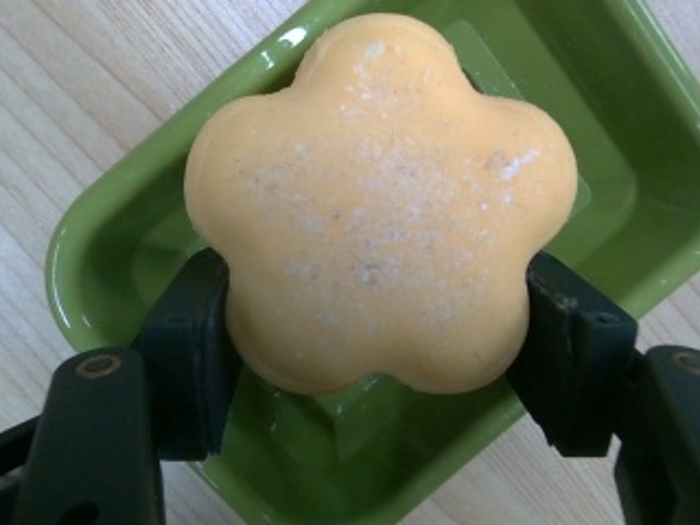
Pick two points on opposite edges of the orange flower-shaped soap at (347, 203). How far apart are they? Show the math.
Actual span ≈ 5.9 cm
Edge pixels: (187, 203), (574, 203)
Span in pixels = 574 − 187 = 387 px
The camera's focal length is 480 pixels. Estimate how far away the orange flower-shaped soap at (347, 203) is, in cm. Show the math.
Distance from the camera = focal length × actual span / span in pixels = 480 × 5.9 / 387 = 7.3 cm
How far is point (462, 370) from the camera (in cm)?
7.2
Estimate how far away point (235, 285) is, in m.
0.075
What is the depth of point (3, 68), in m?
0.116
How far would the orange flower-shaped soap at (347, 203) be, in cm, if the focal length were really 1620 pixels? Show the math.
Distance from the camera = focal length × actual span / span in pixels = 1620 × 5.9 / 387 = 24.7 cm
